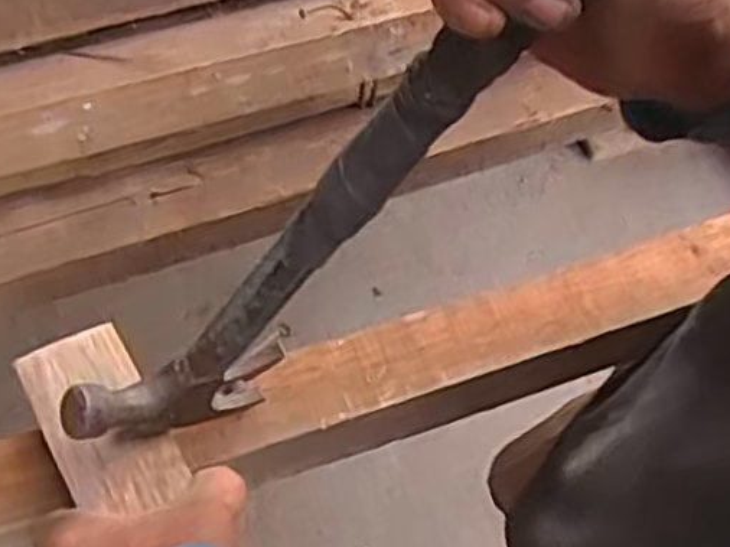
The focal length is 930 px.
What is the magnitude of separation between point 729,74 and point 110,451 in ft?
1.083

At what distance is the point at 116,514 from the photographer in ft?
1.456

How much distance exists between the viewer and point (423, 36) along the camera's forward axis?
1.924 feet

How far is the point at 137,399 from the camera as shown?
44.8 cm

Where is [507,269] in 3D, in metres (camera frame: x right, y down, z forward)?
(0.231, -0.011, 1.520)

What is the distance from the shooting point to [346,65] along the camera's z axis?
0.582m

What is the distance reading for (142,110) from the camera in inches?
21.73

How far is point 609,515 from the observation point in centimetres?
43.2

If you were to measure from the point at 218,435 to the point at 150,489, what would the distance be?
0.060 metres

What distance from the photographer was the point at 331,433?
518mm

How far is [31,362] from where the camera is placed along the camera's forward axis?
1.582ft

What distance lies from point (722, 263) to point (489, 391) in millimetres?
174

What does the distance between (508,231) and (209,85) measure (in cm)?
99.6

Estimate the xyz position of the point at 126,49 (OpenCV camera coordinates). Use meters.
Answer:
(-0.148, -0.139, 0.561)

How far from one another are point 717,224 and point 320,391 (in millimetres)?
281

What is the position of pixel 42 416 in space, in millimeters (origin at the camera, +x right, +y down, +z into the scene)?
(-162, 70, 471)

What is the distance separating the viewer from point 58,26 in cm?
55.1
